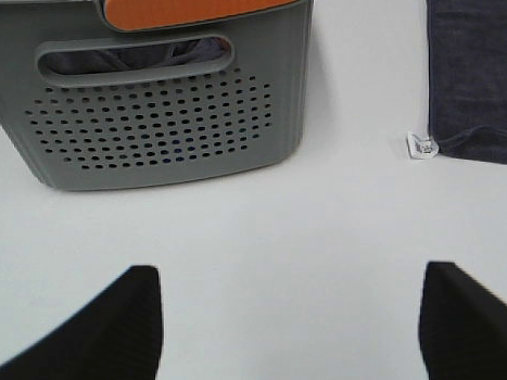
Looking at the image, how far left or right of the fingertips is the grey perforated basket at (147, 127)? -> 9.8 centimeters to the left.
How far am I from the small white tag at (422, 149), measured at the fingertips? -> 37.7 centimeters.
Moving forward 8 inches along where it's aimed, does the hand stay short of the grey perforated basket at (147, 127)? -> Yes.
